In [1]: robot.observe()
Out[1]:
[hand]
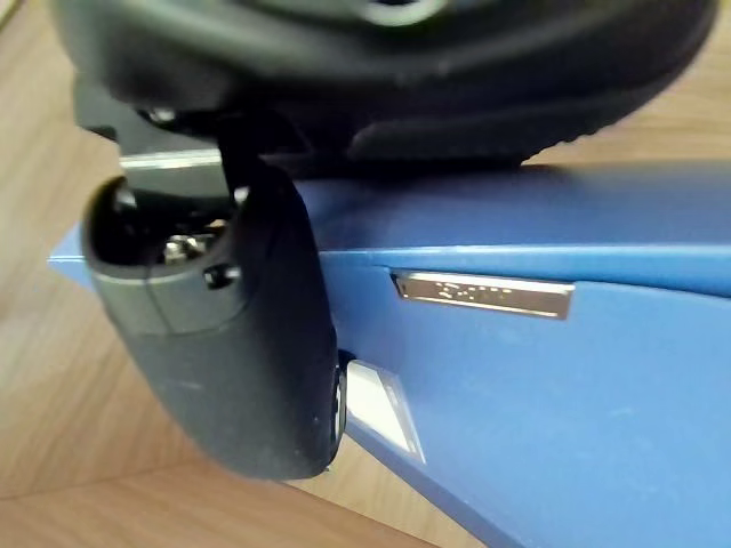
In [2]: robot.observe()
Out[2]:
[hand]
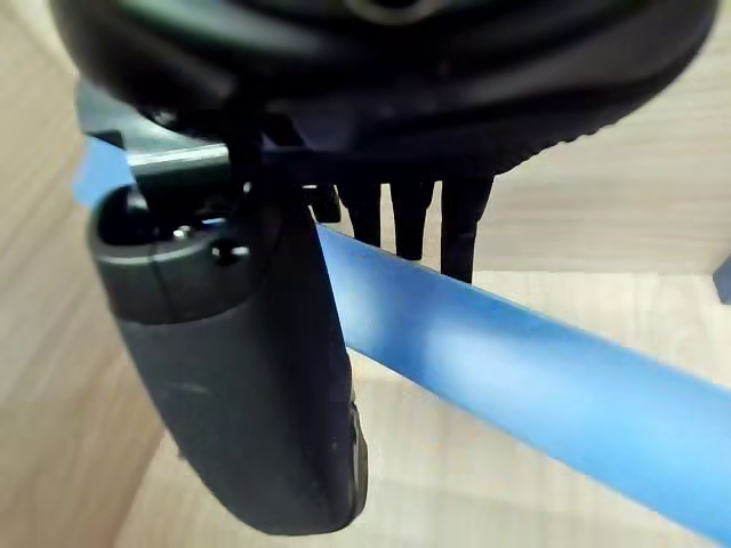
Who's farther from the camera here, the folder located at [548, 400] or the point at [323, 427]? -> folder located at [548, 400]
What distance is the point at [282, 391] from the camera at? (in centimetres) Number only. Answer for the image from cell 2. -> 6.0
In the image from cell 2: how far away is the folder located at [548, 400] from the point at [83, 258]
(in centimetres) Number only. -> 41.0
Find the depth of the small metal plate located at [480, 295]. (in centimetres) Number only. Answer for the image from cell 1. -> 6.4
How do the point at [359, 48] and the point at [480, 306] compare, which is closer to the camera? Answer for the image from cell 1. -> point at [359, 48]
